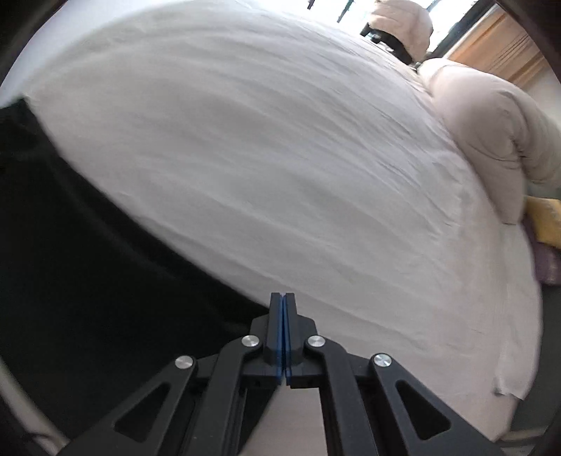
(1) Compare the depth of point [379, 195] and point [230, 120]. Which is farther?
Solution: Point [379, 195].
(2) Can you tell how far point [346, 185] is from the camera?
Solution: 22.1 centimeters.
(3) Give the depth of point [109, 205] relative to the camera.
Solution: 13.2 centimeters.
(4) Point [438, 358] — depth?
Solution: 20.3 centimeters.
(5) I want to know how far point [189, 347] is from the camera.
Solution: 12.7 centimeters.
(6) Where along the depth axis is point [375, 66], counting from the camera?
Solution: 43.7 centimeters.
